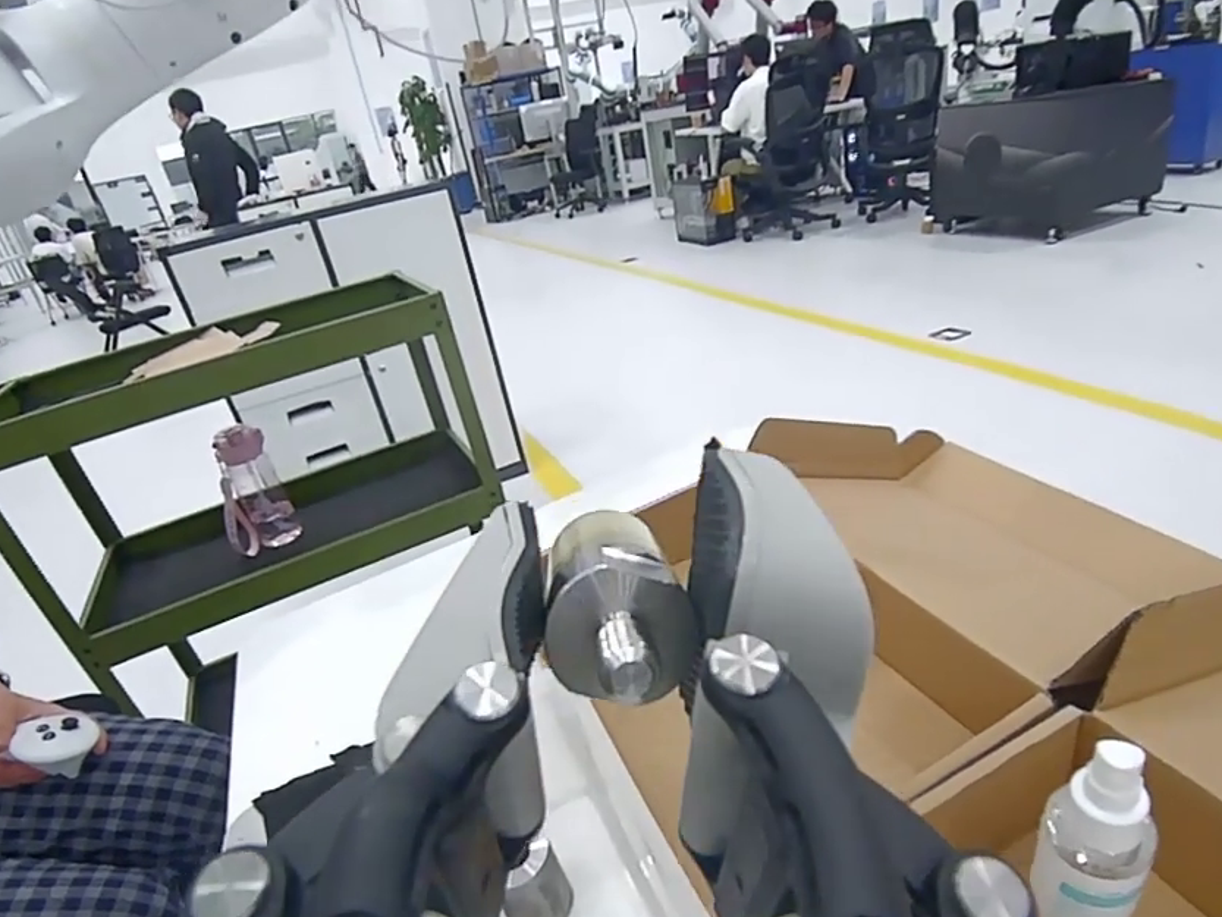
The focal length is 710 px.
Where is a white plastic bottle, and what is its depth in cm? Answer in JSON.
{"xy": [1093, 860], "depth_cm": 25.5}
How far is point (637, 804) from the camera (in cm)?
32.3
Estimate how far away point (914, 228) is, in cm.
415.7
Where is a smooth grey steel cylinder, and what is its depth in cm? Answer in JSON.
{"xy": [611, 602], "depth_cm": 10.9}
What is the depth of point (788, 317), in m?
3.091
